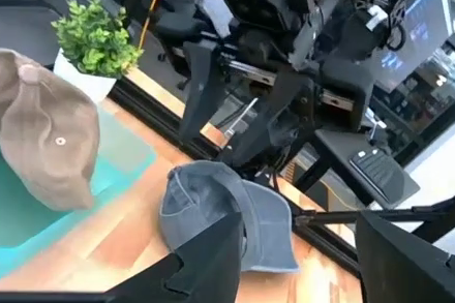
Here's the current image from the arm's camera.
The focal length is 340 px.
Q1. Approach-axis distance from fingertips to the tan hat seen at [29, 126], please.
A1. Still 20.4 centimetres.

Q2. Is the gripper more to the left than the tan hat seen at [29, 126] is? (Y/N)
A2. N.

